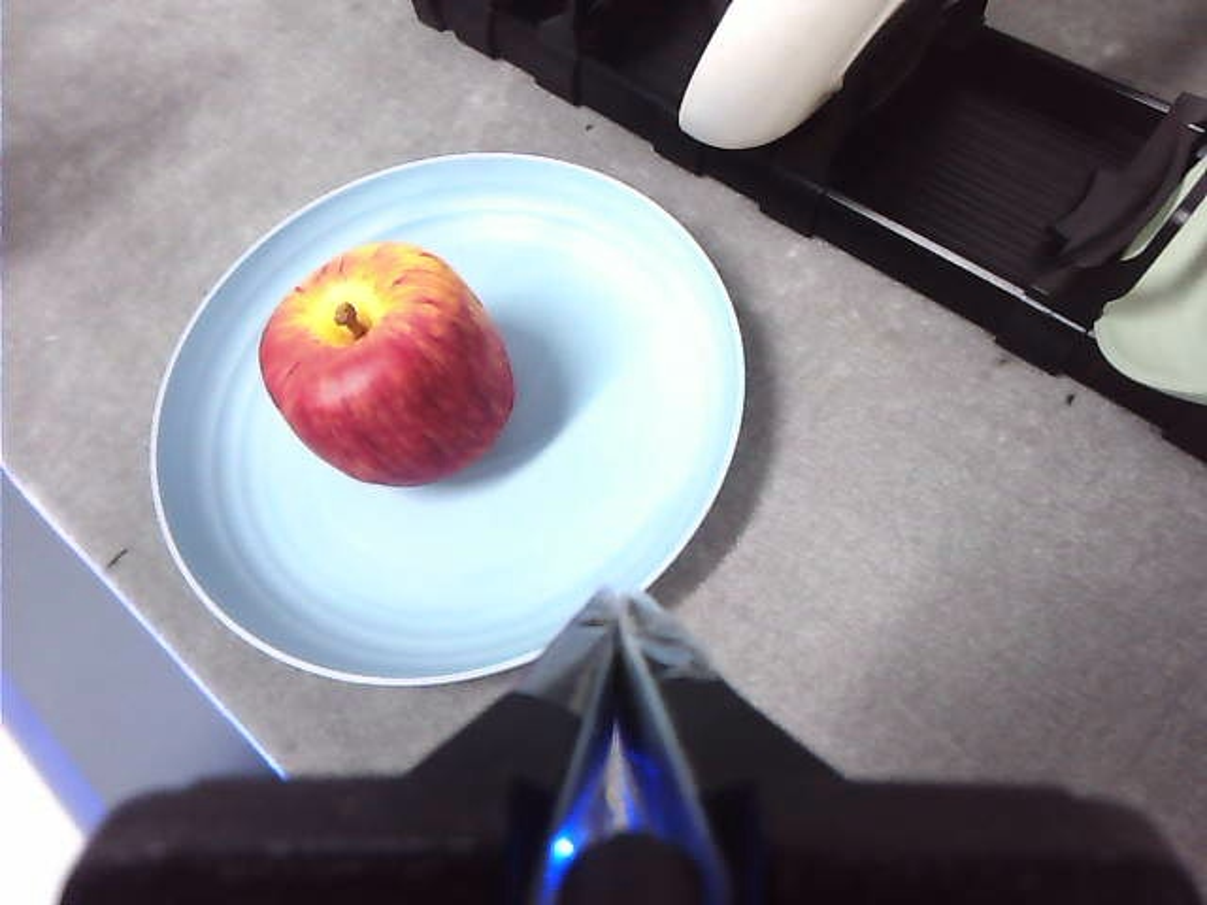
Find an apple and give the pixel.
(385,362)

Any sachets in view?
no

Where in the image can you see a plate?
(604,434)

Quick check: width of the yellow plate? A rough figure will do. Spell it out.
not in view

